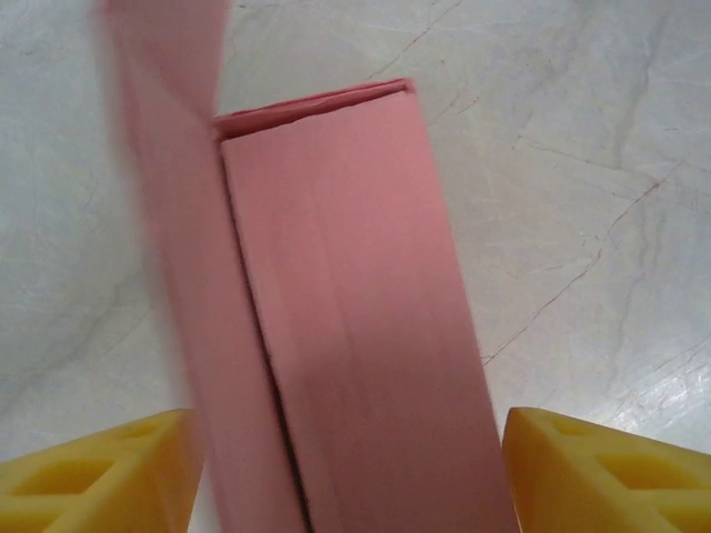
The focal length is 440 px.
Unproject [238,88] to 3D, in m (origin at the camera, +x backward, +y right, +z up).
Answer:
(-0.191, -0.049, 0.079)

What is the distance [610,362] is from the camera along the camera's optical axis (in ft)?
0.579

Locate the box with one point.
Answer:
(356, 311)

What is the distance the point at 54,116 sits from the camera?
199mm

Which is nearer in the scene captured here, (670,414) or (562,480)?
(562,480)

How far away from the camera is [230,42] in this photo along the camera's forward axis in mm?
192

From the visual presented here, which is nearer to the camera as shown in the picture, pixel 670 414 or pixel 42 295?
pixel 670 414

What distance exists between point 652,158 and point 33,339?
0.923 ft

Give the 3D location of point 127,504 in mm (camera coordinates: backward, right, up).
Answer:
(-64, -33, -35)

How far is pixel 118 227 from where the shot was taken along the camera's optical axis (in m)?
0.196

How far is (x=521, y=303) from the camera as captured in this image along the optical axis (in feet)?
0.590

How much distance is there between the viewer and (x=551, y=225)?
0.179 m

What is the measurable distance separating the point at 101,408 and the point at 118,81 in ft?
0.489

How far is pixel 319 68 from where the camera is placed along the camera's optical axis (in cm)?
18.8

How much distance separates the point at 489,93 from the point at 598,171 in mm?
55

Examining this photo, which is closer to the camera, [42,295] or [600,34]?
[600,34]

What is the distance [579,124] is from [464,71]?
5.2 centimetres

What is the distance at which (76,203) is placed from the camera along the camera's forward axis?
198 millimetres
